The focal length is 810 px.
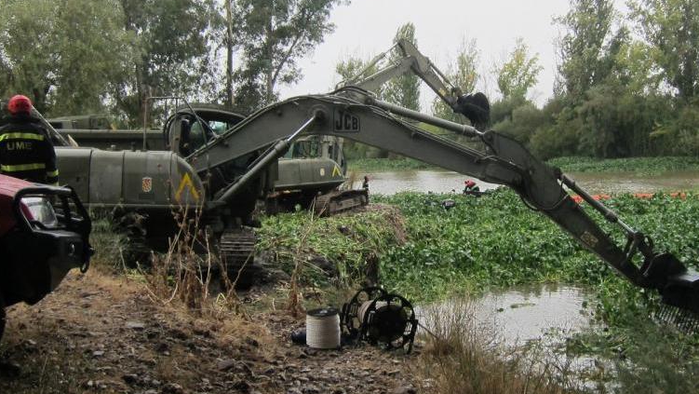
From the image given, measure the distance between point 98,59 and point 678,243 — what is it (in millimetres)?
23545

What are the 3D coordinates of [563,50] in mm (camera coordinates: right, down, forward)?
(15141, -10330, 55791)

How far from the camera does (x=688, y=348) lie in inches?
296

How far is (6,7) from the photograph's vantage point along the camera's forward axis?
95.2 feet

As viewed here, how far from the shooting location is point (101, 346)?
20.9ft

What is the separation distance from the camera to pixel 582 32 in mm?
54786

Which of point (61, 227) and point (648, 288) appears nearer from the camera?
point (61, 227)

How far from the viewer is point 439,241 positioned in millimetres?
15039

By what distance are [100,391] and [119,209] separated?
19.2ft

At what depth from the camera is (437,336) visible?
6.95 meters

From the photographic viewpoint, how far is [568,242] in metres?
13.9

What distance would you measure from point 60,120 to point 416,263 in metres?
7.50

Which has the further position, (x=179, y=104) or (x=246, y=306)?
(x=179, y=104)

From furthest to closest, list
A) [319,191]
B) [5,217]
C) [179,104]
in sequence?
[319,191] > [179,104] > [5,217]

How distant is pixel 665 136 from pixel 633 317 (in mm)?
45086

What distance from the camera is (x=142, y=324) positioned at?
23.1 ft

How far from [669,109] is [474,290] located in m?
42.8

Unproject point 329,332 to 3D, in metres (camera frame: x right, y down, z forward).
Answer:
(-0.18, 1.21, 7.42)

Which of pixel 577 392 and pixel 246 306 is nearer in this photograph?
pixel 577 392

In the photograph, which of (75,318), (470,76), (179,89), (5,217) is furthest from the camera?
(470,76)

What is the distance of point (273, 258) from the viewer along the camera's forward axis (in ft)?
39.3

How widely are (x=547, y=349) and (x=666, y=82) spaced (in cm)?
4709

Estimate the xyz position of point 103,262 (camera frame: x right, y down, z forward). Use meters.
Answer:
(-2.79, 0.73, 9.58)
